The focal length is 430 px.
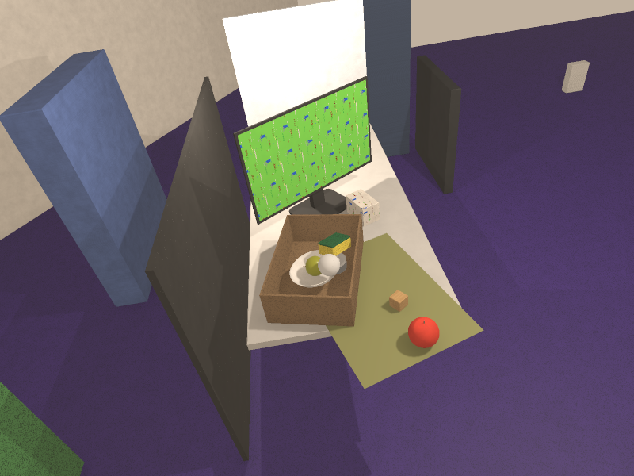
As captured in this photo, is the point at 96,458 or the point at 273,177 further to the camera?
the point at 96,458

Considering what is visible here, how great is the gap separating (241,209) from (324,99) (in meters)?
1.121

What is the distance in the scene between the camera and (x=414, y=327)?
3.673 feet

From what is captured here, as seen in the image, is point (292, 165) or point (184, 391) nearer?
point (292, 165)

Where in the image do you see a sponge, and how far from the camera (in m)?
(334, 244), 1.327 m

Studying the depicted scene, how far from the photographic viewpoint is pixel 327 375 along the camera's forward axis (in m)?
1.881

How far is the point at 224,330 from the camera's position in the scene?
1599 mm

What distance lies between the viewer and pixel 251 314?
4.320 ft

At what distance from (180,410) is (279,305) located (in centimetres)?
95.4

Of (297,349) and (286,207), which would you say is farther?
(297,349)

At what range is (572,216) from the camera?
98.18 inches

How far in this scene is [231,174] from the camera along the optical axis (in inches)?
90.44

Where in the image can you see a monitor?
[307,152]

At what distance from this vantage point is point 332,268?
125.7 cm

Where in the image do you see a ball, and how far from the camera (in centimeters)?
(329,264), 125.5 centimeters

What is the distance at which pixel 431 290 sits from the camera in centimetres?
129.9

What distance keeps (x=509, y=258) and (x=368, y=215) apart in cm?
113.5

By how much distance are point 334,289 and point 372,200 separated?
404 millimetres

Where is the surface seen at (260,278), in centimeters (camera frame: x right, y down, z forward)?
(-19.0, 13.4, 143.9)

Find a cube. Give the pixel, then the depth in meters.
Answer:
[399, 301], 1.233 meters

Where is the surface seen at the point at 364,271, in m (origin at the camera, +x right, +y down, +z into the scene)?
(0.154, 0.110, 1.399)
